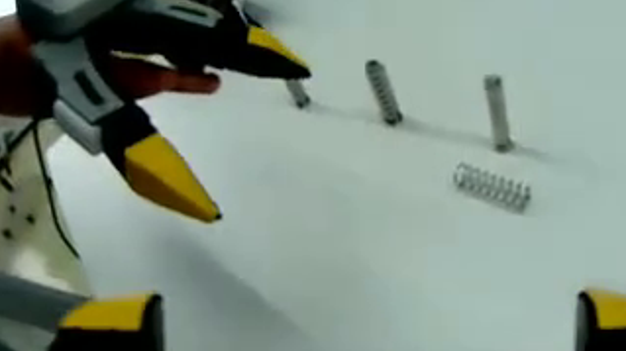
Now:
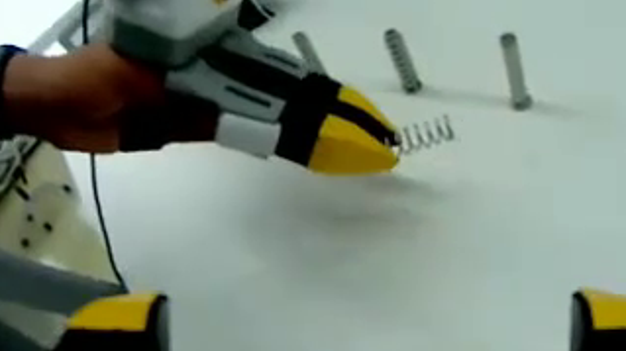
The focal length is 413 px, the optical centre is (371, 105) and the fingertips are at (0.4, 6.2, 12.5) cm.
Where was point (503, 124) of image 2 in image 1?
[484, 162]
